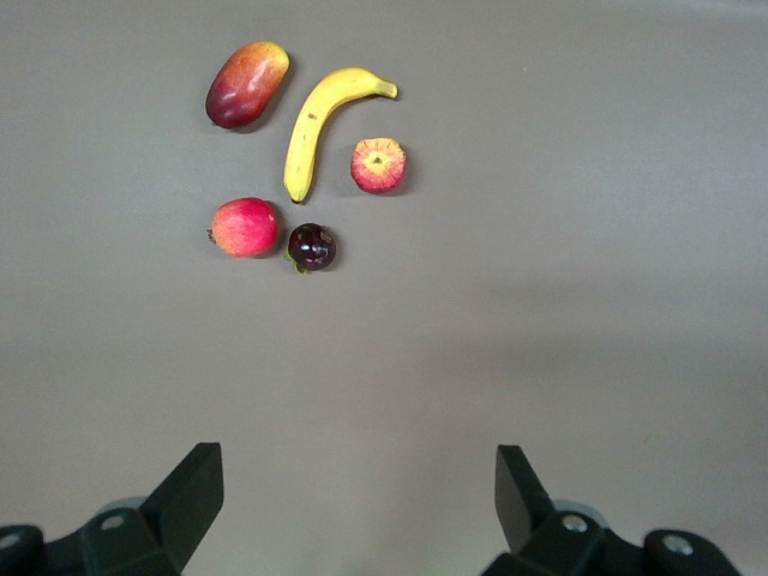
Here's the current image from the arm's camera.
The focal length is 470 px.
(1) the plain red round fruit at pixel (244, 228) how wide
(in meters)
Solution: 0.08 meters
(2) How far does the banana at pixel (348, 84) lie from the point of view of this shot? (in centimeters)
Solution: 56 centimeters
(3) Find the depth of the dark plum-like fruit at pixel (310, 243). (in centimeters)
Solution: 57 centimeters
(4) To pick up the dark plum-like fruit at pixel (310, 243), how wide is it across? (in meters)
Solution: 0.06 meters
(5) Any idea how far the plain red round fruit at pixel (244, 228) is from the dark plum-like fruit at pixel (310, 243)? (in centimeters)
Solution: 8 centimeters
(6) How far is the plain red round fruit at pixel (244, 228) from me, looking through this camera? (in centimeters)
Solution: 56 centimeters
